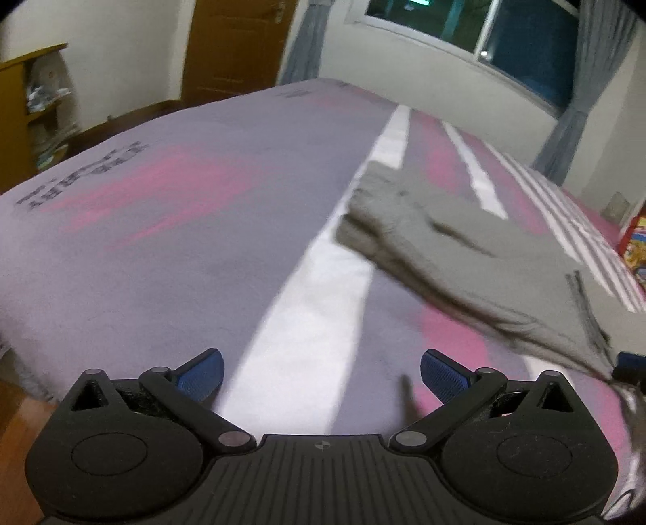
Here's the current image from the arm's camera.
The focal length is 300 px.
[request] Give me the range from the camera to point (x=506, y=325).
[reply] 21.7 cm.
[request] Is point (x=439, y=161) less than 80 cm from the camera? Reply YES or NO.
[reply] YES.
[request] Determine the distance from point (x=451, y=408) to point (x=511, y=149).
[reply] 219.3 cm.
